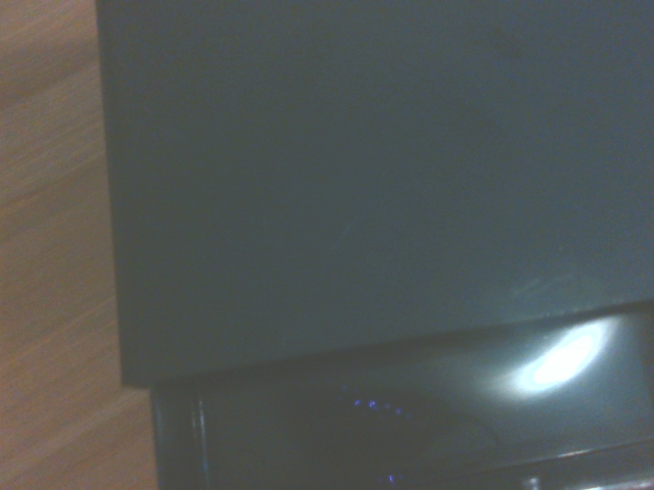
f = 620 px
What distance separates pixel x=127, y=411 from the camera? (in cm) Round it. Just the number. 27
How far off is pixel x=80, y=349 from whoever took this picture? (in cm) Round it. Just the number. 28
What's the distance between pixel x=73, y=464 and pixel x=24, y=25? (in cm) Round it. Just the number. 21
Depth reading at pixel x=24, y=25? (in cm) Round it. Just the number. 31
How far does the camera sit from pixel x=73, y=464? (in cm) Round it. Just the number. 27
